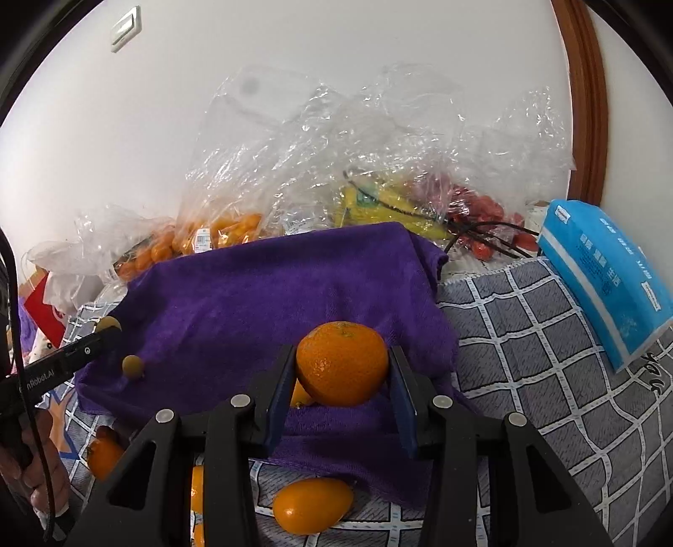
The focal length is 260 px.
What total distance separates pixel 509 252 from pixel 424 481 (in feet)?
0.729

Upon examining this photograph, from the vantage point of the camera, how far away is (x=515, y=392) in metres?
0.131

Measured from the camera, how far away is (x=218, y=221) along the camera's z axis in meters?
0.337

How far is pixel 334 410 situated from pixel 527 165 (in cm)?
37.3

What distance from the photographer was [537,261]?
0.636 ft

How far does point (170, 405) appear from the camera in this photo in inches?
6.44

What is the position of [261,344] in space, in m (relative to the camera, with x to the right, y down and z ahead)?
(-0.066, 0.048, 0.203)

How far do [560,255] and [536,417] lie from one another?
5.85 inches

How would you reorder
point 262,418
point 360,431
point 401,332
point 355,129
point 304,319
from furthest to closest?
1. point 355,129
2. point 304,319
3. point 401,332
4. point 360,431
5. point 262,418

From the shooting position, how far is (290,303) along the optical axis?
235 mm

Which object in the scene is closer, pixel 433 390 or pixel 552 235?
pixel 433 390

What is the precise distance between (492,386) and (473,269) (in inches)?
4.93

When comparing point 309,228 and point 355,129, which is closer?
point 355,129

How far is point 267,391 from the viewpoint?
8.2cm

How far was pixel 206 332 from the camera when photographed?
0.223 m

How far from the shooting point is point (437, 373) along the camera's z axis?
122mm

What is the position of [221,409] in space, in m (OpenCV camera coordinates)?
(-0.038, 0.039, 0.069)

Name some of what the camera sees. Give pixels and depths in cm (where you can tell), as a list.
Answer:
- checked cloth [526, 358]: 14.6 cm
- large orange [342, 362]: 9.8 cm
- blue tissue pack [606, 274]
